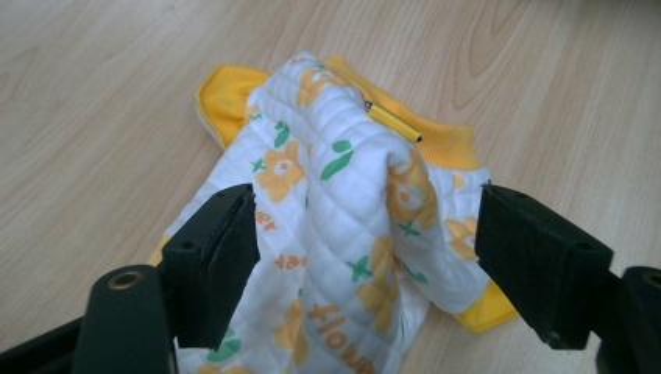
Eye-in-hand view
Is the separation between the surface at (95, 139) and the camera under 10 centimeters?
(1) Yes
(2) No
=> 2
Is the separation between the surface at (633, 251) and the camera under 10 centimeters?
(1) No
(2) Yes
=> 1
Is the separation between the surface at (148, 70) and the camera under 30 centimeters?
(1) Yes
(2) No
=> 1
